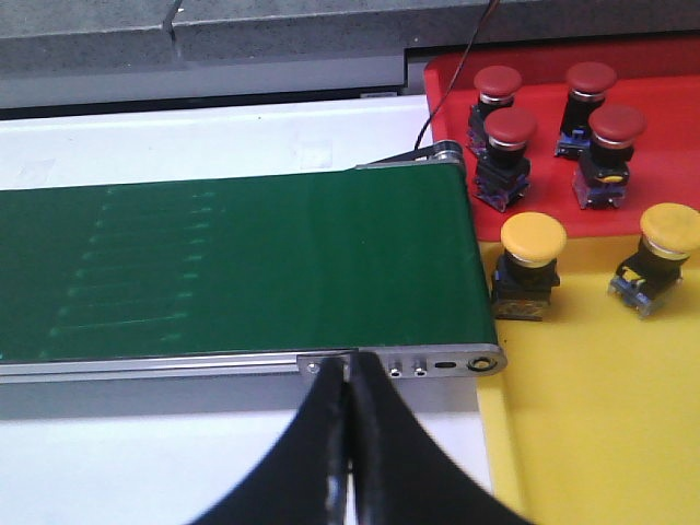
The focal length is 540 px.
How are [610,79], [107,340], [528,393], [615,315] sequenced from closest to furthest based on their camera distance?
[107,340], [528,393], [615,315], [610,79]

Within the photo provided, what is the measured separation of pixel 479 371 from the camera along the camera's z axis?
0.299 meters

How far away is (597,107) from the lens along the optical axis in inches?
16.97

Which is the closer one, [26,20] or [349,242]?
[349,242]

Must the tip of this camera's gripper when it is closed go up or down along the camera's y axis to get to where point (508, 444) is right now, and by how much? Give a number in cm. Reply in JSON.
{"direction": "down", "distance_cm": 7.5}

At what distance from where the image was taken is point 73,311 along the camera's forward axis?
32.9 centimetres

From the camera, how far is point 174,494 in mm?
321

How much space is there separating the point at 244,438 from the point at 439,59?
1.297 feet

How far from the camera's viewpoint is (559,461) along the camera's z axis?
31.0 cm

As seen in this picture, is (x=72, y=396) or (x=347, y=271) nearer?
(x=347, y=271)

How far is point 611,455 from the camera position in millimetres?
309

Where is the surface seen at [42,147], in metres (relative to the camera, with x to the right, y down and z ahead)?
(-0.314, -0.106, 0.561)

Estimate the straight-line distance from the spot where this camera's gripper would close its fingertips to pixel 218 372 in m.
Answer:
0.210

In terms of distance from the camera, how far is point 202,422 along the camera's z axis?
350 mm

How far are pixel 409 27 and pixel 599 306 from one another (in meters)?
0.298

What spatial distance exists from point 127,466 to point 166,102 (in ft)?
1.283

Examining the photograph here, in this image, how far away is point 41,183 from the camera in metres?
0.524

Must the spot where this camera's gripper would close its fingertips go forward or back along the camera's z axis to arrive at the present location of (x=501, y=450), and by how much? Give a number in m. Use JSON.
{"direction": "forward", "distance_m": 0.179}

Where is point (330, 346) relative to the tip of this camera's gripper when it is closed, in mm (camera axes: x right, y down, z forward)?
(-12, 21, 180)

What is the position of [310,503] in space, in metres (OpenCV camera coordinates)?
(-0.004, 0.030, 0.064)

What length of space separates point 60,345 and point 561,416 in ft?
0.978

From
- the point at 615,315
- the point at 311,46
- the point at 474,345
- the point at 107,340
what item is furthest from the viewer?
the point at 311,46

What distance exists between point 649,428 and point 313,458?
31.1 centimetres

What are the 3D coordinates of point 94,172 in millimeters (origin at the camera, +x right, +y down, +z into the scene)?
(-245, -75, 527)

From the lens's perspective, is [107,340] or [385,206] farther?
[385,206]

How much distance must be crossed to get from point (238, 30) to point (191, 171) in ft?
0.453

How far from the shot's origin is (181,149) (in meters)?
0.539
